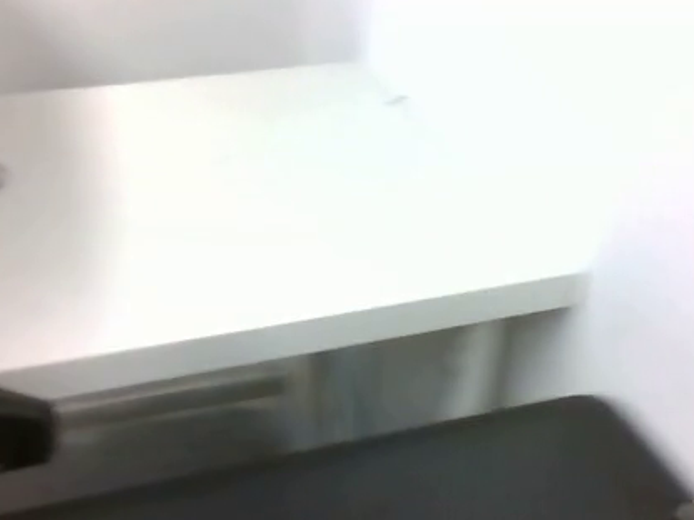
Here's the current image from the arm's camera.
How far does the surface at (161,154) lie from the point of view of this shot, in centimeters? The surface at (161,154) sits about 111.8 cm away.
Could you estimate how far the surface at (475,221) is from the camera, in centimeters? Its depth is about 95.5 cm.
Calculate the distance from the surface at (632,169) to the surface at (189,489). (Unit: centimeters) It's about 38.5 cm.
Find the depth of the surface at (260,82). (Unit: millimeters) Around 1312 mm.
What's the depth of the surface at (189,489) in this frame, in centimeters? Roughly 70.8 cm.
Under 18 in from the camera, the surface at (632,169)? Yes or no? No
